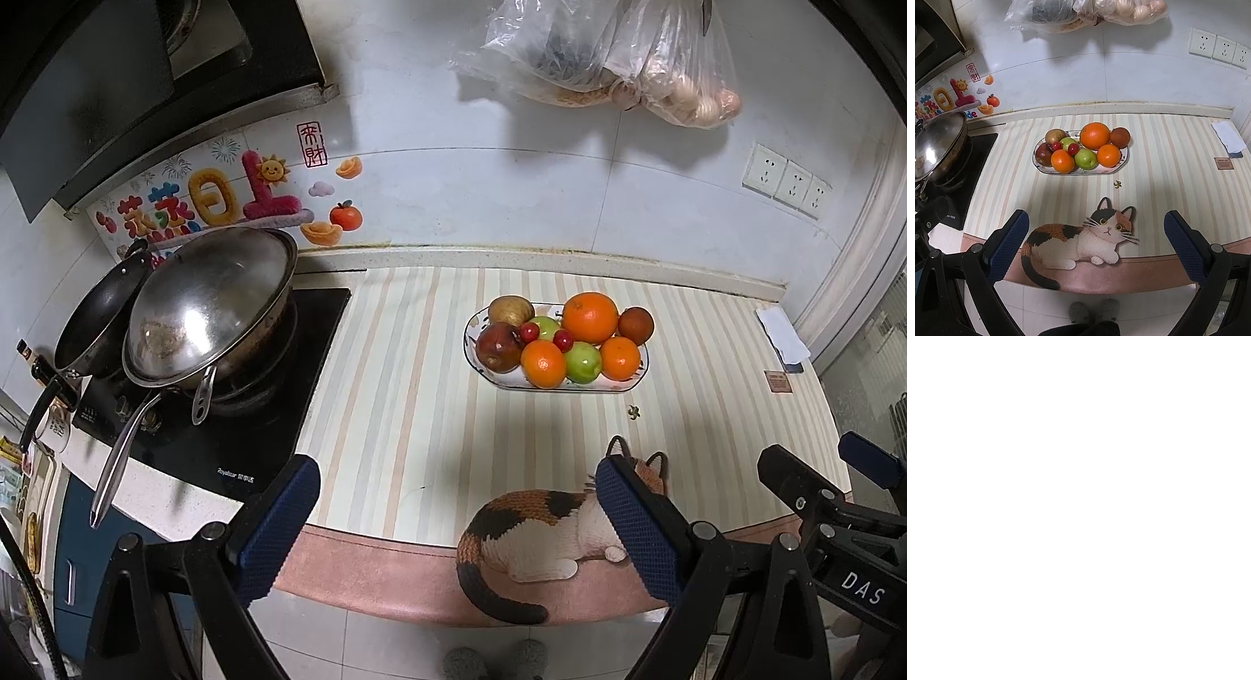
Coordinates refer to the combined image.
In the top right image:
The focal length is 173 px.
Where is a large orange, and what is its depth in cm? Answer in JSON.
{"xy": [1095, 136], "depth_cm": 45.3}
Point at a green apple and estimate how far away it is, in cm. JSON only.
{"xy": [1086, 158], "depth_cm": 43.0}
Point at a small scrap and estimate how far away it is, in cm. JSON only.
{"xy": [1118, 184], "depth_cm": 44.1}
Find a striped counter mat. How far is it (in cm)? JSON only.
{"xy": [1166, 169], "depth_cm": 45.6}
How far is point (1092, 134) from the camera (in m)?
0.455
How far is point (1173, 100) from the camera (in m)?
0.555
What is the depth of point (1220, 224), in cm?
34.3
